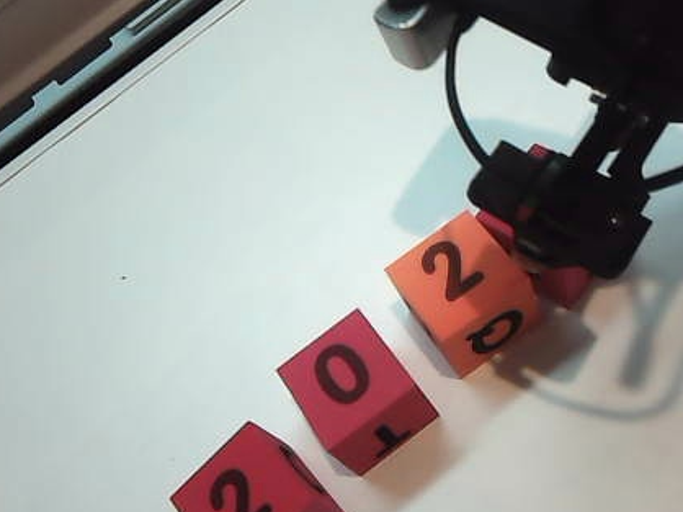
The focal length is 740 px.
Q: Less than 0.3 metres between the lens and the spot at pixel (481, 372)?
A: no
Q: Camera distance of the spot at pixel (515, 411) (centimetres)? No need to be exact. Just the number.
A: 36
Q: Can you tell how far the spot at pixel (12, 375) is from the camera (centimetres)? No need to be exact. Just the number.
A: 48
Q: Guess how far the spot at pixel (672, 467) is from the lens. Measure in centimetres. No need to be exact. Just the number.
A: 33
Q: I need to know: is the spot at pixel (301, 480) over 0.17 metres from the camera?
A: yes
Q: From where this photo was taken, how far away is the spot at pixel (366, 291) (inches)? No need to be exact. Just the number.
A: 17
